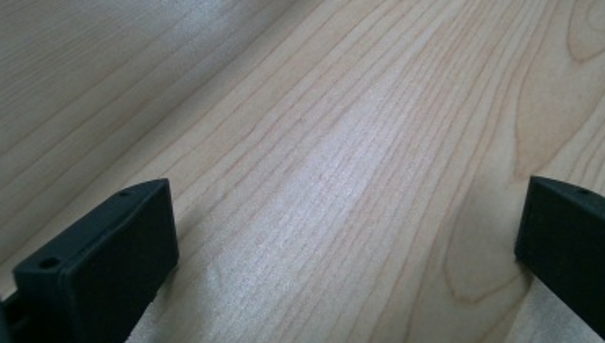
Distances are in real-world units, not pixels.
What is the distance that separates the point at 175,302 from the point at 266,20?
0.433 ft

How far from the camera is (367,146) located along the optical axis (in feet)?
0.46

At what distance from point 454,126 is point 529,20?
0.08 metres

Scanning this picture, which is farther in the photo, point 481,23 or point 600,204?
point 481,23

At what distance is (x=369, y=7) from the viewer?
0.17 meters

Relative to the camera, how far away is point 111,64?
161 millimetres

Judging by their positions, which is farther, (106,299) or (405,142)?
(405,142)

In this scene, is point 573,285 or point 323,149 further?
point 323,149

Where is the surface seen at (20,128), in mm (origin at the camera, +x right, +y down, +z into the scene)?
(-117, -18, 148)

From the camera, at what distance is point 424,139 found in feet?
0.46

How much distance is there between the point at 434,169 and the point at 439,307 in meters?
0.05

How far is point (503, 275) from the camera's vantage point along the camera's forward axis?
3.87 inches

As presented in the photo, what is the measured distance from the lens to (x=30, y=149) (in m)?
0.14

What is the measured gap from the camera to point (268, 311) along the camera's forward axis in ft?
0.38

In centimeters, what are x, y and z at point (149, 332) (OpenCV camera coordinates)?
(-4.0, 4.2, 9.2)

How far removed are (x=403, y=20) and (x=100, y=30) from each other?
146mm

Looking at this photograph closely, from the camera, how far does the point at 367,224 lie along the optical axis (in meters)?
0.13

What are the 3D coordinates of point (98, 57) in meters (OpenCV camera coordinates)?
(-0.094, -0.052, 0.163)

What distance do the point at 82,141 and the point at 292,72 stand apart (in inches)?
3.58

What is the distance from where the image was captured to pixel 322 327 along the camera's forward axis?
113mm

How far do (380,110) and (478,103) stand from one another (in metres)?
0.04
